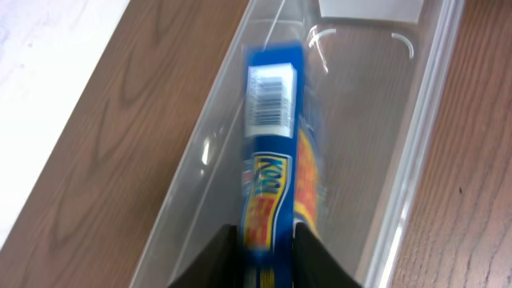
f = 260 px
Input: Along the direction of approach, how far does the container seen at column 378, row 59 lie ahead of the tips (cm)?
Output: about 18.9 cm
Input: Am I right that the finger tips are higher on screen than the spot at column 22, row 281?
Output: yes
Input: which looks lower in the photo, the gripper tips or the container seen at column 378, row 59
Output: the gripper tips
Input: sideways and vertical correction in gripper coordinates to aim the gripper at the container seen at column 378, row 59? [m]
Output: 0.116 m right, 0.036 m up
